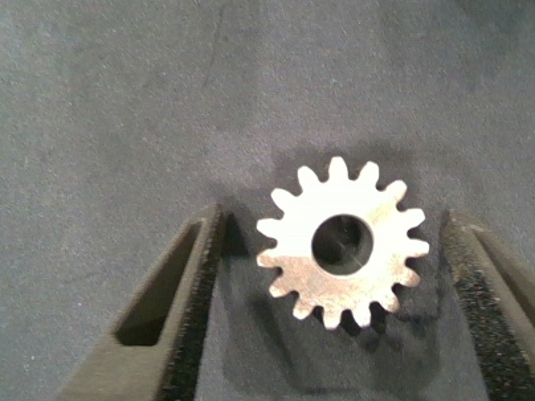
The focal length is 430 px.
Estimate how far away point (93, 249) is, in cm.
13.0
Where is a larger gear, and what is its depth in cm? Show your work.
Pixel: (338, 285)
Edges: (342, 160), (342, 311)
Size in the image = 311 − 160 = 151 px
Real size ≈ 3.7 cm
Distance from the camera = focal length × real size / size in the image = 430 × 3.7 / 151 = 10.5 cm
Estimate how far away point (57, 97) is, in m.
0.125
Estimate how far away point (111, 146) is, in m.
0.127
